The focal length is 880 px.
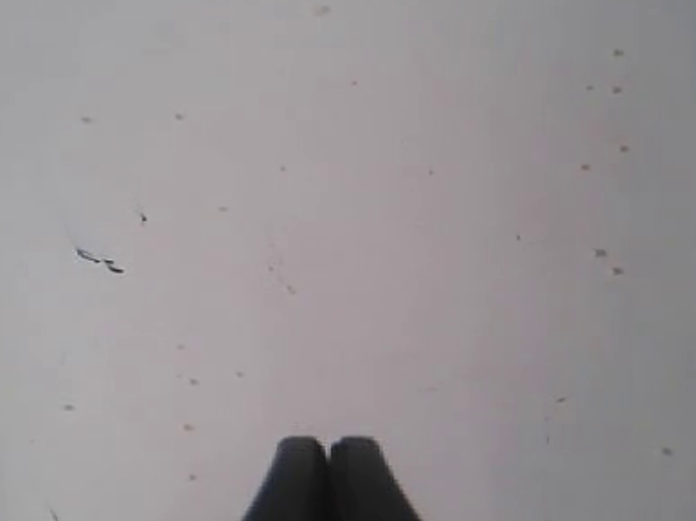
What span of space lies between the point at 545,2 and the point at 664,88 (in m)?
0.041

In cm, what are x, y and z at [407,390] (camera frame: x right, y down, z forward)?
(1.6, 3.5, 23.8)

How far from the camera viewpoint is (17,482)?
0.232m

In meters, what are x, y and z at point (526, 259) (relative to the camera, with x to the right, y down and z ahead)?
(0.048, 0.000, 0.243)

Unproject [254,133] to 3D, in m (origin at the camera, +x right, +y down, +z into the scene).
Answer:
(-0.026, -0.036, 0.248)

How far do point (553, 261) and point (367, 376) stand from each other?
2.34 inches

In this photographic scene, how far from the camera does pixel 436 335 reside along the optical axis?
0.240 metres

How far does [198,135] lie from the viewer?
9.76 inches

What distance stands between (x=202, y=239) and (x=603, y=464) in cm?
12.3

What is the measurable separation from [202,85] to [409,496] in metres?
0.127

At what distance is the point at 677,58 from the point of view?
25.2 cm

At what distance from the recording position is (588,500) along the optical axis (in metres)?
0.234

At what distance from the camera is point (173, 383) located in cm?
23.7

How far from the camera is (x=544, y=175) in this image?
24.7 centimetres

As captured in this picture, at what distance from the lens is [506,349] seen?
24.0 centimetres

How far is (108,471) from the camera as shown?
0.233 metres

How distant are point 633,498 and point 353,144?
0.120 meters

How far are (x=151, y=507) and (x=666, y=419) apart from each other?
137mm
